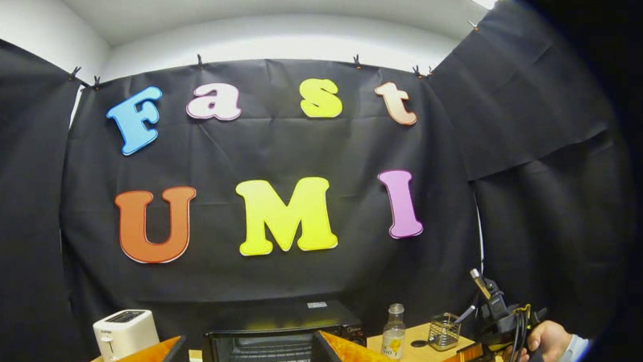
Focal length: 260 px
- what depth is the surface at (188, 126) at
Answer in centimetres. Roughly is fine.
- 87 centimetres
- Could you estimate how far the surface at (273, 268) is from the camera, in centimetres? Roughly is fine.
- 76 centimetres
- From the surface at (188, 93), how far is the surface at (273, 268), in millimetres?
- 861 millimetres
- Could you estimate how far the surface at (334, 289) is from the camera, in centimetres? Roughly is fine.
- 76 centimetres
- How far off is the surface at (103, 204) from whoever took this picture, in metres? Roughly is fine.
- 0.67 metres
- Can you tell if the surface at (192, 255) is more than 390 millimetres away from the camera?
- Yes
